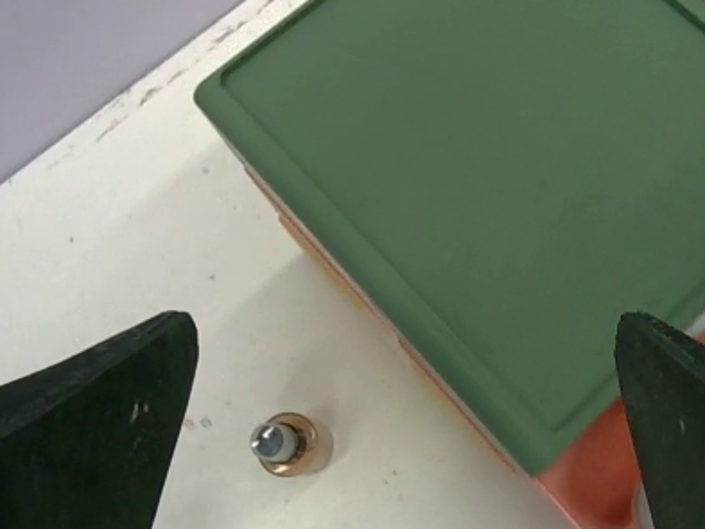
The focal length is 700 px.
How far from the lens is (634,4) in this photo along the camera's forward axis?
0.892 ft

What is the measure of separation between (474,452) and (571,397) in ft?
0.717

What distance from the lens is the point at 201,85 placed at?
0.928ft

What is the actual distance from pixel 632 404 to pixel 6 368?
46.8 centimetres

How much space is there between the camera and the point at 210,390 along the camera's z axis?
47.6cm

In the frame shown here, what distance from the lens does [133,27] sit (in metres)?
0.509

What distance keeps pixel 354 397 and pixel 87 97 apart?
0.957 feet

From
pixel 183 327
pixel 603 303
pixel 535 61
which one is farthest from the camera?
pixel 535 61

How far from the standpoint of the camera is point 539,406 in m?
0.235

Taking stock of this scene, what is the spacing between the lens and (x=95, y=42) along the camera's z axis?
19.55 inches

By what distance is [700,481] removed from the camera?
9.9 cm

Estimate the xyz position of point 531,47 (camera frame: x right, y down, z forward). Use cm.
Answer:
(7.2, -8.7, 27.3)

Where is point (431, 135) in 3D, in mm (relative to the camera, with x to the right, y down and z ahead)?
(31, -50, 268)

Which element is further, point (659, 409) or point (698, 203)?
point (698, 203)

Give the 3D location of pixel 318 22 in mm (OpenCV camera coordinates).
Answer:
(-13, -99, 288)

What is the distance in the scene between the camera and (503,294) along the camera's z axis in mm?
247

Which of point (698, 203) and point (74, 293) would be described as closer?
point (698, 203)

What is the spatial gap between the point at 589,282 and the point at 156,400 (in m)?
0.164

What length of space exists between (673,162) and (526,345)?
90mm

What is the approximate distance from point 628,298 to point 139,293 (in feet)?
1.173

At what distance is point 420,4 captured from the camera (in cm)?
28.5

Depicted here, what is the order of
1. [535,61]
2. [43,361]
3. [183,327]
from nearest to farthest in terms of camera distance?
[183,327], [535,61], [43,361]
